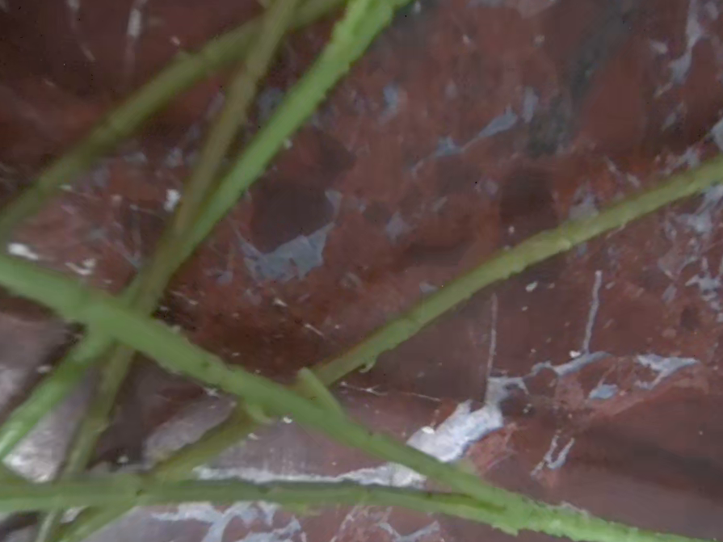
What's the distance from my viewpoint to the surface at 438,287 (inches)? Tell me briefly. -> The estimated depth of the surface at 438,287 from the camera is 5.0 in.
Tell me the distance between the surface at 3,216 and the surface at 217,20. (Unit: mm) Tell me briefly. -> distance from the surface at 3,216 to the surface at 217,20 is roughly 50 mm
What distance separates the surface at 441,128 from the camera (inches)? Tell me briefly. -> The range from the camera to the surface at 441,128 is 4.7 in.
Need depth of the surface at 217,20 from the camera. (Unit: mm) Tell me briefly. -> The surface at 217,20 appears at a camera distance of 100 mm.
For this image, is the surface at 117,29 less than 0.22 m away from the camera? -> yep
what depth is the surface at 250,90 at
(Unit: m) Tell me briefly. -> The distance between the lens and the surface at 250,90 is 0.103 m.
